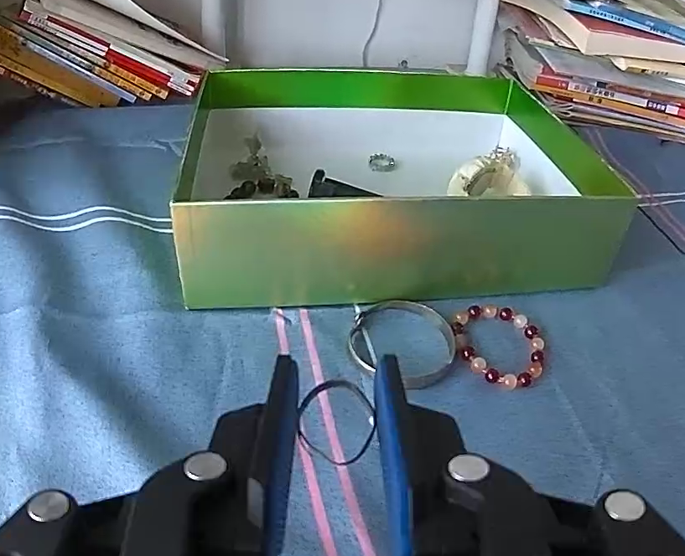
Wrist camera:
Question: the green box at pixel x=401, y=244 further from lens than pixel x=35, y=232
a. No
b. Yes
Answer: a

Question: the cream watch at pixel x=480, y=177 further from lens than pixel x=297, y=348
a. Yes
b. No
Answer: a

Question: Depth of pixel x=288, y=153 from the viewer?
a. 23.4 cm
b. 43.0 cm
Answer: b

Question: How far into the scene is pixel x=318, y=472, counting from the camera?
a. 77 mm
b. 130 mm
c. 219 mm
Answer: c

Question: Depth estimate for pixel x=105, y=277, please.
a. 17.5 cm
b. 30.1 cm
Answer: b

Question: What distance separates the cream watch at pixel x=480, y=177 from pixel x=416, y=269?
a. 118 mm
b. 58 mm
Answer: a

